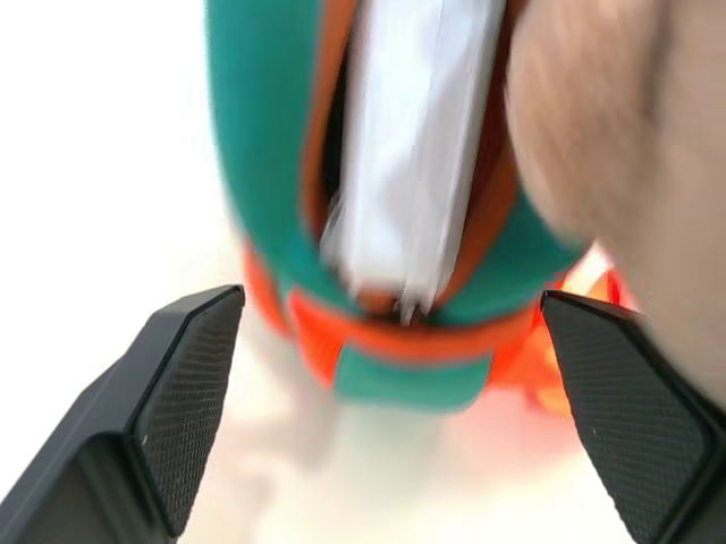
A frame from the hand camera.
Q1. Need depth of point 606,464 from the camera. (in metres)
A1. It's about 0.078 m away.

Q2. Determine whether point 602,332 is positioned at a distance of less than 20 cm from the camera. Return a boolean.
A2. true

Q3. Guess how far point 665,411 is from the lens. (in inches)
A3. It's roughly 2.5 in from the lens.

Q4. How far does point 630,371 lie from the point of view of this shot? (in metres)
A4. 0.071 m from the camera.

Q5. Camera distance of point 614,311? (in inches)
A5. The depth is 3.2 in.

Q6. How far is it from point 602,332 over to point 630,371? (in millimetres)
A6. approx 9 mm

